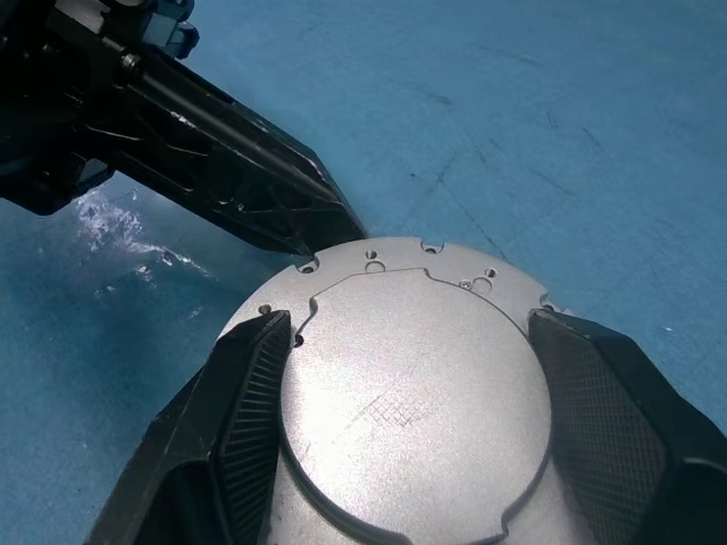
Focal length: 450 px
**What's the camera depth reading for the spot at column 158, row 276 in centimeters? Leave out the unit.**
15.4

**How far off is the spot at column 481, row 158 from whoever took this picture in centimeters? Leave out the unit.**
19.3

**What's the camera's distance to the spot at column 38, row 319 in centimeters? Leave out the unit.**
14.4

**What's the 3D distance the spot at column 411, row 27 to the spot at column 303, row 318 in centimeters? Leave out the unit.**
21.6

